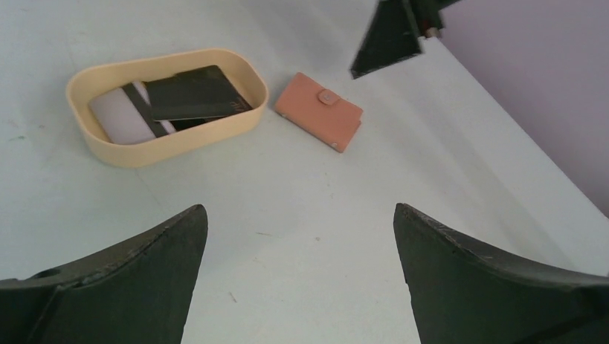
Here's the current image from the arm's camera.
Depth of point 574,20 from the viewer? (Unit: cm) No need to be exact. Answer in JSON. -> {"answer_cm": 57}
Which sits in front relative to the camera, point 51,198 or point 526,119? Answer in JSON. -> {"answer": "point 51,198"}
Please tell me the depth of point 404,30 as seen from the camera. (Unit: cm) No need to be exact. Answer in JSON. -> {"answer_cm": 31}
